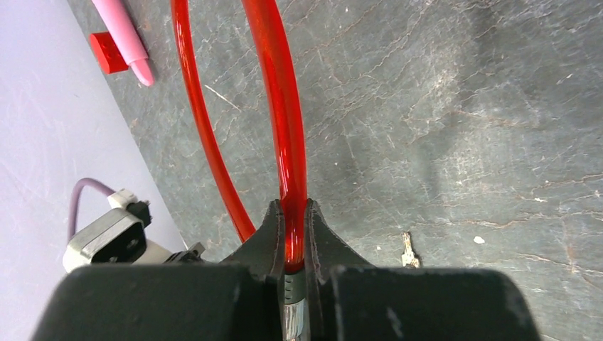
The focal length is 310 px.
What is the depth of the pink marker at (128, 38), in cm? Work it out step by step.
Real span ≈ 3.2 cm
Edge pixels: (117, 45), (137, 34)
Span in the image = √((137 − 117)² + (45 − 34)²) = 23 px
Distance from the camera = focal length × real span ÷ span in the image = 310 × 3.2 ÷ 23 = 43.1 cm
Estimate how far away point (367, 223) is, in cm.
30.7
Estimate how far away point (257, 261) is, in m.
0.077
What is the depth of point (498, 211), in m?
0.218
